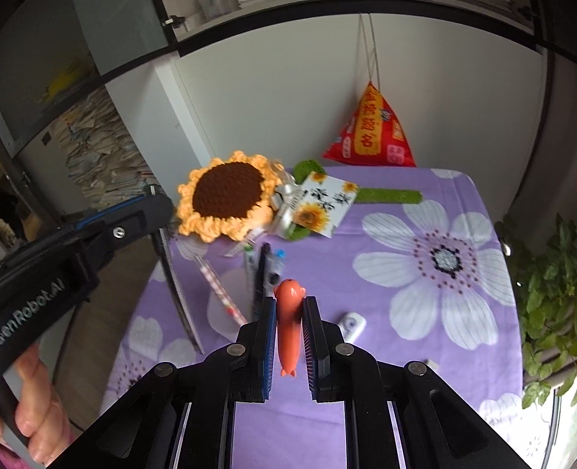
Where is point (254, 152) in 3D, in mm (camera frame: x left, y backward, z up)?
(107, -708, 256)

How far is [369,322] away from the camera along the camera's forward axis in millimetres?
256

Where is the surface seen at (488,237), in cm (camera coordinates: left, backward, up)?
(-31.3, -27.5, -0.2)

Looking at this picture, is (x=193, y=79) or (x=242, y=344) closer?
(x=242, y=344)

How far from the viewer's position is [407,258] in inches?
11.71

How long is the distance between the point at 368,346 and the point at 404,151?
38.1 cm

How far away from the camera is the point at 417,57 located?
0.382 m

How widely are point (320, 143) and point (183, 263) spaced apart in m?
0.487

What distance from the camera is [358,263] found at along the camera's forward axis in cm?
31.2

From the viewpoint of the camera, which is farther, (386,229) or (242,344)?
(386,229)

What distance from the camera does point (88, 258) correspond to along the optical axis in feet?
0.192

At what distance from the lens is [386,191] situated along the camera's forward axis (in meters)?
0.358

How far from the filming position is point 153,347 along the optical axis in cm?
28.6

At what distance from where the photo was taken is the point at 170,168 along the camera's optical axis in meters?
0.730

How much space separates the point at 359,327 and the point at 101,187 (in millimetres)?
1480

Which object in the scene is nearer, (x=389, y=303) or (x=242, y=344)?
(x=242, y=344)

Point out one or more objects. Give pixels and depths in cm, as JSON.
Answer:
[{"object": "orange pig-shaped pen", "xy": [288, 322], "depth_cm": 11.5}, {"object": "sunflower-printed card", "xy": [323, 206], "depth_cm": 35.7}, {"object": "pink checked pencil", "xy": [221, 287], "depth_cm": 21.1}, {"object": "crocheted sunflower", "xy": [226, 200], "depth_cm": 36.4}, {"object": "red triangular pouch", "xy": [370, 134], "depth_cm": 45.1}]

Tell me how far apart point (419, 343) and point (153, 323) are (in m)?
0.374
